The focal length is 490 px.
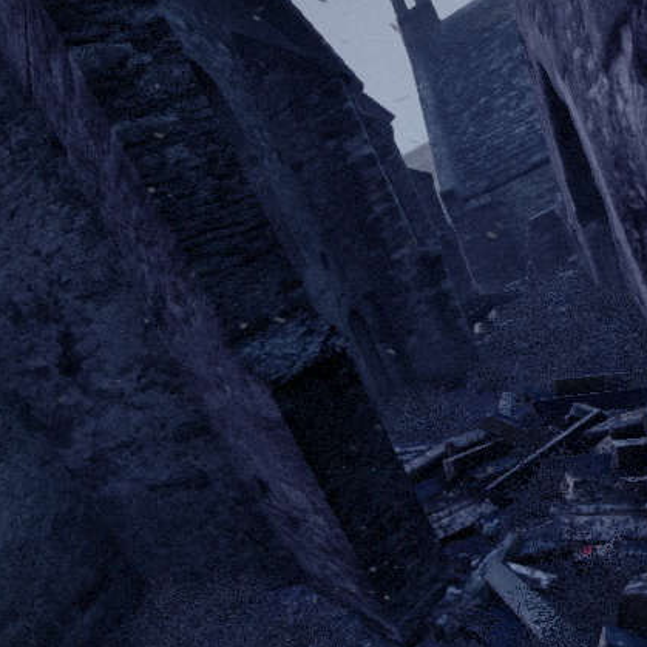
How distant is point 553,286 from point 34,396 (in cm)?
1030

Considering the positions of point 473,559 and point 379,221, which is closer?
point 473,559

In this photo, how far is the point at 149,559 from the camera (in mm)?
5144

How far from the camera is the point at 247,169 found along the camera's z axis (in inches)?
269

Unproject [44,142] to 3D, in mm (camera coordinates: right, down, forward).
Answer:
(-2221, -1396, 4288)

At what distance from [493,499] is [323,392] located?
205 cm

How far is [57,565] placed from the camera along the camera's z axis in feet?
15.0

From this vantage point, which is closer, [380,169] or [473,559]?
[473,559]

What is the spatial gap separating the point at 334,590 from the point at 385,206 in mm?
5620

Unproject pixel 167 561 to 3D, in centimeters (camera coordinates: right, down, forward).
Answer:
(-167, 257, 507)

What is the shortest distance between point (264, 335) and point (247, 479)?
1723 mm

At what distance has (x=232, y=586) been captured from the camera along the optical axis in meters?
4.62

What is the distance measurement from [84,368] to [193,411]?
3.84 ft

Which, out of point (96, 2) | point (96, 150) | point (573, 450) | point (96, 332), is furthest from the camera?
point (96, 332)

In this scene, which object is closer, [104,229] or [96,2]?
[96,2]

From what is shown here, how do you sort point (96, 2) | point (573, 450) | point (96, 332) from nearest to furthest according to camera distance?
1. point (96, 2)
2. point (573, 450)
3. point (96, 332)

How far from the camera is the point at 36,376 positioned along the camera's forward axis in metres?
4.95

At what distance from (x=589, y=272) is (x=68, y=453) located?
386 inches

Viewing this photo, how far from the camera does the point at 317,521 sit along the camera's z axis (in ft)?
11.0

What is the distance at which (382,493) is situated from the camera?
127 inches

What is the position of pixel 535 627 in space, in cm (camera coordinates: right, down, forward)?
(125, 179, 264)

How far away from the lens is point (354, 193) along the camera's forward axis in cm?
783

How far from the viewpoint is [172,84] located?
10.7 ft
